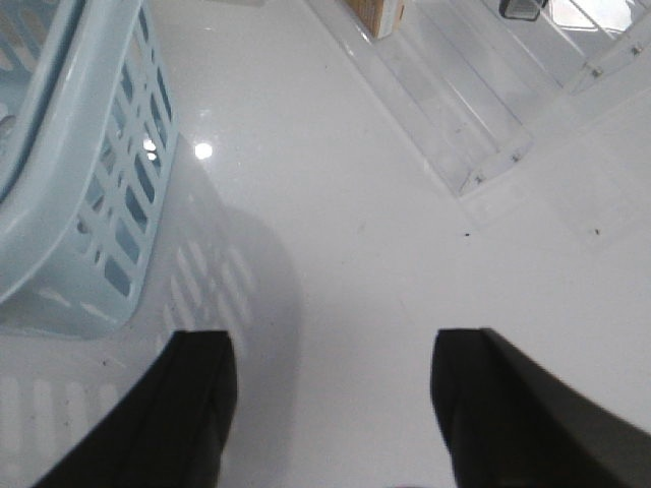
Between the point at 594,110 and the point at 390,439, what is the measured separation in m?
0.282

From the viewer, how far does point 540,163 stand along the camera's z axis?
359 mm

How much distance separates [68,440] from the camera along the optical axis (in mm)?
283

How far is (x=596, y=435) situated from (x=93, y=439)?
0.247 ft

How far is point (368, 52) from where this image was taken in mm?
393

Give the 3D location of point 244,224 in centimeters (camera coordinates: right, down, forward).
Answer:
(-5.2, -0.5, 33.5)

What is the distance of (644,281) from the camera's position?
0.326m

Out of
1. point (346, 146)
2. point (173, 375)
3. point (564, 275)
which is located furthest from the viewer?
point (346, 146)

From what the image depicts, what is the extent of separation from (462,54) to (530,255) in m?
0.170

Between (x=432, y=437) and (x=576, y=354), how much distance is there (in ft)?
0.338

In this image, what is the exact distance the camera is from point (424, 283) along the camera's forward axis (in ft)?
1.057

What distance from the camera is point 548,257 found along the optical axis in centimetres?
33.1

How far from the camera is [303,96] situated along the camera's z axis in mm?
376

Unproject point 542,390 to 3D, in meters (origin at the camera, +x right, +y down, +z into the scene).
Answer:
(0.037, 0.027, 0.085)

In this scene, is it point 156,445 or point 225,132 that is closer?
point 156,445

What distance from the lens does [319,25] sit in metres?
0.402

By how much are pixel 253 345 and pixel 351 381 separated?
6.3cm

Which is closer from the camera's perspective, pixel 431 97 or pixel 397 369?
pixel 397 369

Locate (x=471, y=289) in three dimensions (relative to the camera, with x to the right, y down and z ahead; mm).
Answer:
(95, 36, 321)

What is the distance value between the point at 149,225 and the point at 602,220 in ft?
0.975

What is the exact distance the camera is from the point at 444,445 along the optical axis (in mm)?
284

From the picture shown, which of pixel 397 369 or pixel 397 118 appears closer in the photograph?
pixel 397 369

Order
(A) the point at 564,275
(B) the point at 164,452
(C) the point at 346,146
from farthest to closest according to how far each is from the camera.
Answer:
(C) the point at 346,146, (A) the point at 564,275, (B) the point at 164,452
